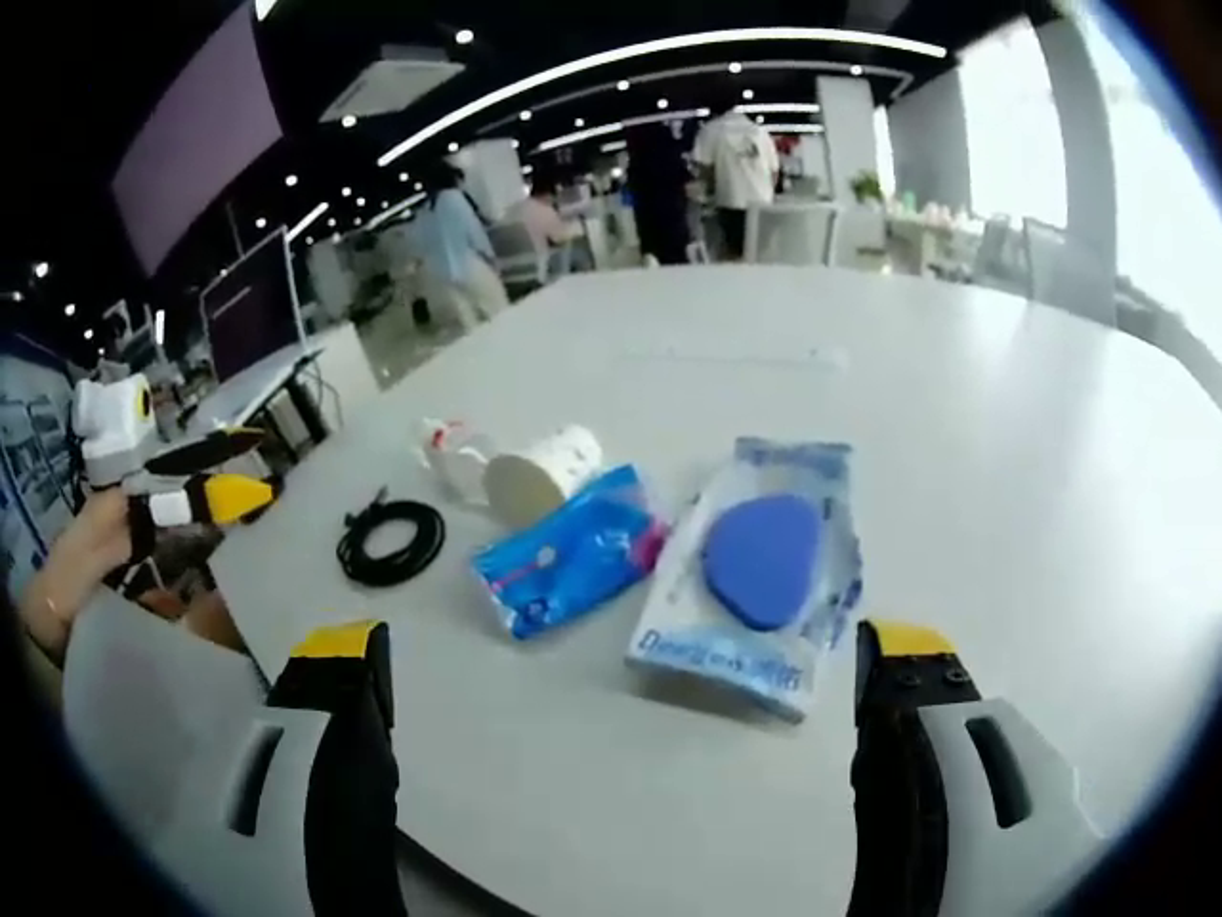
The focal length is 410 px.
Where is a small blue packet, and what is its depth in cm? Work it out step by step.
Pixel: (554, 572)
Opposite edges: (549, 514), (602, 600)
Span in the image = sqrt((602 - 549)**2 + (600 - 514)**2) = 101 px
Actual span ~ 6.5 cm
Depth = focal length * actual span / span in the image = 410 * 6.5 / 101 = 26.4 cm
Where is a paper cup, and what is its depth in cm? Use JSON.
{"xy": [527, 482], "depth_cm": 26.9}
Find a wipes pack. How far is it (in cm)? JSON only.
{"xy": [757, 577], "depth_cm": 22.6}
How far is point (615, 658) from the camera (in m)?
0.215
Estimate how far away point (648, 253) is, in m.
2.439
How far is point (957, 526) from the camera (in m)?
0.224
